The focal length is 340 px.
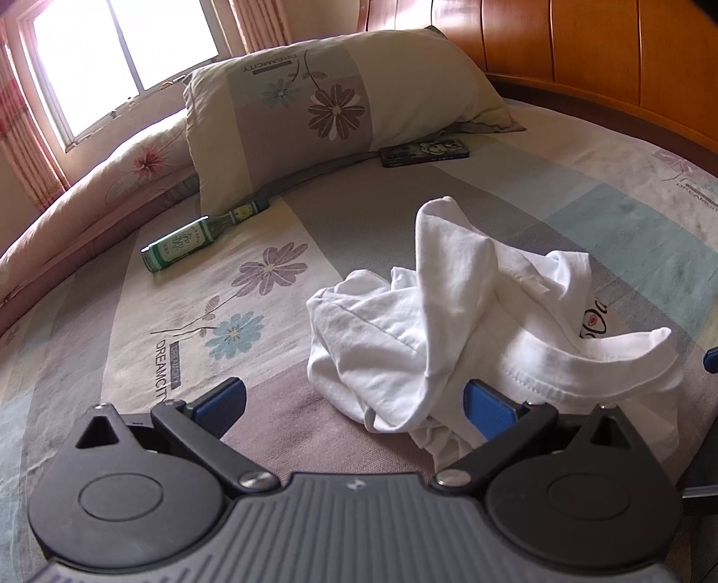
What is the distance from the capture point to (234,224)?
1.789 ft

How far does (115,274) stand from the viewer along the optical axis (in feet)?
1.85

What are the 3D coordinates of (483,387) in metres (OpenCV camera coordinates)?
(0.052, 0.034, 0.125)

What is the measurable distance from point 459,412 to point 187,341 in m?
0.33

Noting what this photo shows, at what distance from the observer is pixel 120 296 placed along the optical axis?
49.1 cm

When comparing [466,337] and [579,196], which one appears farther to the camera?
[579,196]

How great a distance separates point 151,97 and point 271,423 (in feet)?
8.07

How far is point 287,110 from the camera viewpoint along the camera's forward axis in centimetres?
50.8

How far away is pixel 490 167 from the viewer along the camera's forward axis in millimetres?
480

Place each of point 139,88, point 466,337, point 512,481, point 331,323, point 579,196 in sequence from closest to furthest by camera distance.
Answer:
1. point 512,481
2. point 466,337
3. point 331,323
4. point 579,196
5. point 139,88

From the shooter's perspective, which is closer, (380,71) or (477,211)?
(477,211)

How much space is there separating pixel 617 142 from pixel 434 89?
1.310ft

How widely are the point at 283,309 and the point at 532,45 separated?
36.34 inches

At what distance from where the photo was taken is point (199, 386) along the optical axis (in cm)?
31.0

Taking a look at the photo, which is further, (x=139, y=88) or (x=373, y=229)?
(x=139, y=88)

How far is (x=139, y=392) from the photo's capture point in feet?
1.05

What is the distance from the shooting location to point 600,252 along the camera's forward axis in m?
0.30

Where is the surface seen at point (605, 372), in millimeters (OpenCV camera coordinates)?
(109, 30, 114)

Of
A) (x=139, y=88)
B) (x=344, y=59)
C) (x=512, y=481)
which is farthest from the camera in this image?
(x=139, y=88)

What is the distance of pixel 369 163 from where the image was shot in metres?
0.59

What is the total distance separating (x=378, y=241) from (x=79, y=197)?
751 millimetres

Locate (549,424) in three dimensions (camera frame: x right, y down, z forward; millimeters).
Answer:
(55, 34, 78)

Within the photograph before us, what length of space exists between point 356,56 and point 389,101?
123 mm
